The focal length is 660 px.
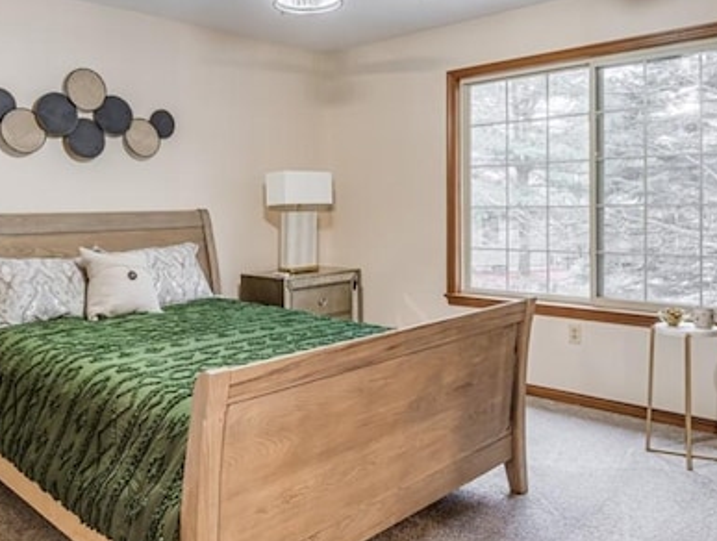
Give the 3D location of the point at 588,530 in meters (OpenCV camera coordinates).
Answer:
(0.88, 1.00, 2.76)

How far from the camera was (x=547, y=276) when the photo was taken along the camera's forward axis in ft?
14.8

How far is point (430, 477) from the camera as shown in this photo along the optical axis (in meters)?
2.56

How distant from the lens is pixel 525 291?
460 cm

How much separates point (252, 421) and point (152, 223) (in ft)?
8.84

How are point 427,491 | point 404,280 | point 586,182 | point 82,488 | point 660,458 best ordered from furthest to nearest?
point 404,280, point 586,182, point 660,458, point 427,491, point 82,488

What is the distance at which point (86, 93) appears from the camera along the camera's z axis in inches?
150

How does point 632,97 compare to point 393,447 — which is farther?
point 632,97

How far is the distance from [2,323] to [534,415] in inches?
119

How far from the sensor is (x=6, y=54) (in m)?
3.50

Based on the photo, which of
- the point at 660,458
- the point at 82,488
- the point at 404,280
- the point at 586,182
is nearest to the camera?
the point at 82,488

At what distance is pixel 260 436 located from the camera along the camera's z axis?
6.04 ft

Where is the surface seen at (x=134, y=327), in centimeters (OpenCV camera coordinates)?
(-109, 27, 314)

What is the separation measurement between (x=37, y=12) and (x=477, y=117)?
2.97 m

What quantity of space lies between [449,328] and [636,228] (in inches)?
83.1

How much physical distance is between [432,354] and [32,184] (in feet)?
8.63

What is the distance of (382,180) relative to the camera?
512 cm

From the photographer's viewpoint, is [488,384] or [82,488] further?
[488,384]

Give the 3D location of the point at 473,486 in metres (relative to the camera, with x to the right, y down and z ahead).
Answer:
(0.51, 0.96, 3.14)

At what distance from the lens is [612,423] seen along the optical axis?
4032 mm

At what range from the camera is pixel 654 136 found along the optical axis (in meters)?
3.97

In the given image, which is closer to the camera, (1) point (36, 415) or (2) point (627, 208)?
(1) point (36, 415)

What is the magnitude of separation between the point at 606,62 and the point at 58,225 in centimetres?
344
